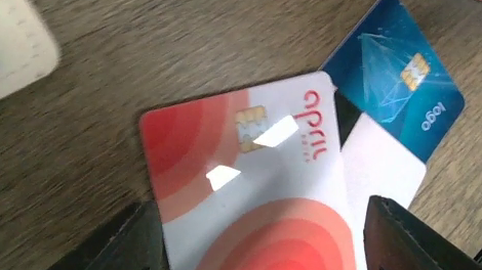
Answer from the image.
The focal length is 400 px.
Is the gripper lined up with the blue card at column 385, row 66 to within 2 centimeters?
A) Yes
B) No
B
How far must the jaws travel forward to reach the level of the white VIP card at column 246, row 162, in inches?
0.6 inches.
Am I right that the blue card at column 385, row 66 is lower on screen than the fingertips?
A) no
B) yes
A
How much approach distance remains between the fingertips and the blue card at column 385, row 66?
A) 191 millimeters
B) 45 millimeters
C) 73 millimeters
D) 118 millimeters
B
